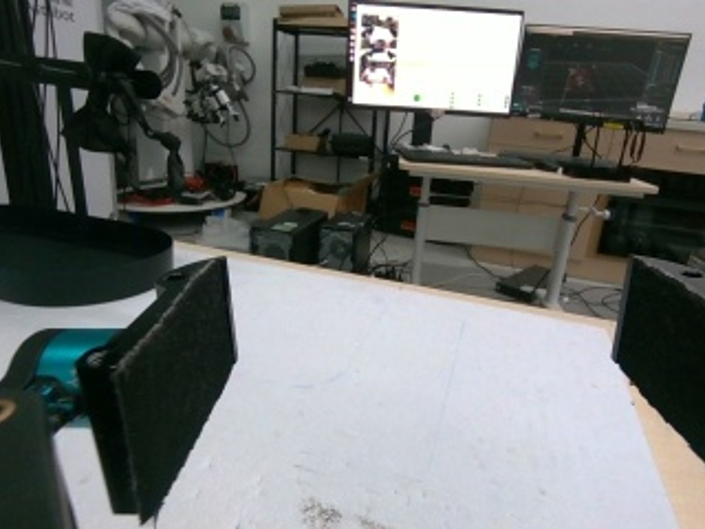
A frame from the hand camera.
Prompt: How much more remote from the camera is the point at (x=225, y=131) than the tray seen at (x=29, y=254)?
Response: 3.06 metres

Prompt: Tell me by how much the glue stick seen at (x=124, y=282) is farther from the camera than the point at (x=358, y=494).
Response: not in view

